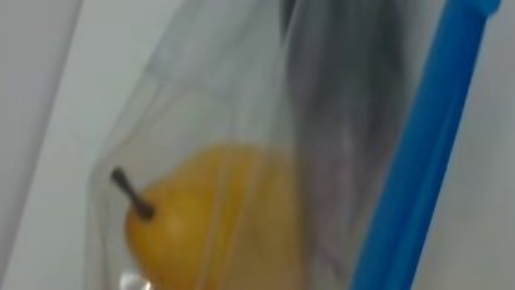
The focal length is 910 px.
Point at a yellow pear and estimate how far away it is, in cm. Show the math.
Location: (211, 232)
Edges: (140, 266), (300, 234)
Size in the image = sqrt((300 - 140)^2 + (266 - 234)^2) = 163 px
Actual size: about 5.9 cm
Distance = focal length * actual size / size in the image = 910 * 5.9 / 163 = 32.9 cm
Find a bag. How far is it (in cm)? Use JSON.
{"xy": [281, 202], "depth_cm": 33.2}
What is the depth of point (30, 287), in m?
0.469
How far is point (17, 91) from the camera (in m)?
0.493
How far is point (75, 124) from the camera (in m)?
0.489
